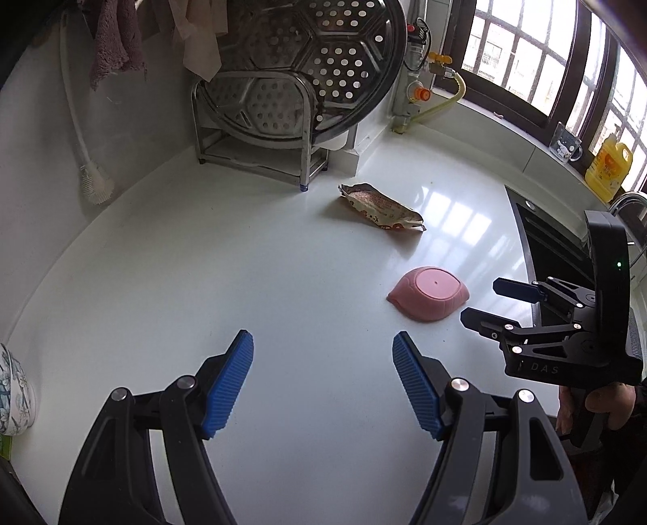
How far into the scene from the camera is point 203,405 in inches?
2.62

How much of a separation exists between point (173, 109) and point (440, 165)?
1.736ft

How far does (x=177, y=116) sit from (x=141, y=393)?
390 mm

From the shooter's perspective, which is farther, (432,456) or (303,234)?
(303,234)

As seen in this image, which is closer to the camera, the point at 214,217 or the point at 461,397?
the point at 461,397

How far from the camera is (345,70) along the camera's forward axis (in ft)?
0.706

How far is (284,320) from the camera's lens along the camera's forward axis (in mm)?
224

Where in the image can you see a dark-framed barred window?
(546, 57)

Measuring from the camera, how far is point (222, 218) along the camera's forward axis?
0.297 meters

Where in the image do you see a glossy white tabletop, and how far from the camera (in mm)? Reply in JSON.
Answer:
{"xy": [170, 283], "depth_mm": 232}

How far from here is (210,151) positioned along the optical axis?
36.7 centimetres

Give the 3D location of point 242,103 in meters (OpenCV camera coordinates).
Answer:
(-0.116, -0.239, 0.281)

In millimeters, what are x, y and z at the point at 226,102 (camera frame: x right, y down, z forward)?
(-144, -250, 286)

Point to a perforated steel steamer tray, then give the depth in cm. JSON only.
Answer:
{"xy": [324, 61], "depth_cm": 21.3}

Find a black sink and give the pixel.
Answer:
(554, 246)

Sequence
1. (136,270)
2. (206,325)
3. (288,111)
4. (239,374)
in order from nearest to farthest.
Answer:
(239,374)
(206,325)
(136,270)
(288,111)

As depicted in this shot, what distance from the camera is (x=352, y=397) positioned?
186mm

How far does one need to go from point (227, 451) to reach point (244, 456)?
0.015 meters

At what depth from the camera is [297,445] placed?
157mm

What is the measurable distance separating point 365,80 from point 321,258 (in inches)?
8.48

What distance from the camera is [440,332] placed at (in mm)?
230
